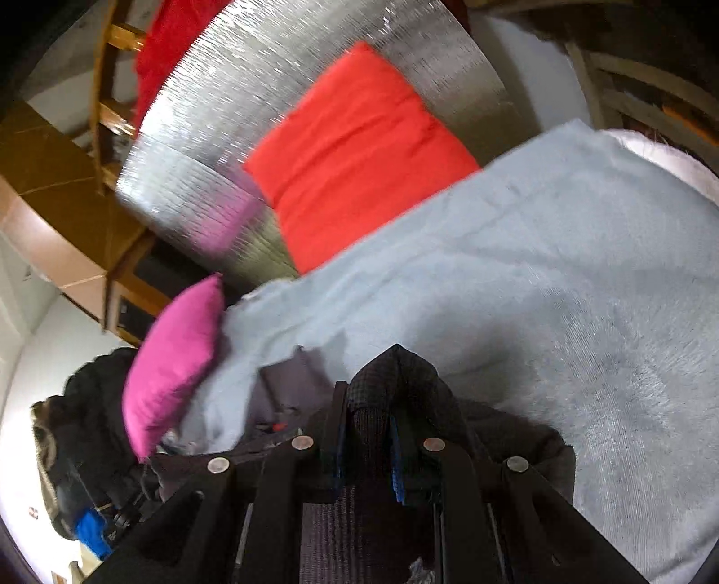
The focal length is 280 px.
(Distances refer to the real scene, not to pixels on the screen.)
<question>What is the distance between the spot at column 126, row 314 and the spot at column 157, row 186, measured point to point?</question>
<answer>Approximately 45.6 cm.</answer>
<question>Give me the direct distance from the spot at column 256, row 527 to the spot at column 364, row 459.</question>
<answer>Approximately 5.4 cm.</answer>
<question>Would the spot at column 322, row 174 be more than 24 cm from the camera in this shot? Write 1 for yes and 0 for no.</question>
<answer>1</answer>
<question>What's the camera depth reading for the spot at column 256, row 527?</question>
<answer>Approximately 4.5 cm.</answer>
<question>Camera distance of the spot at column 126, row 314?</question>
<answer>Approximately 70.8 cm.</answer>
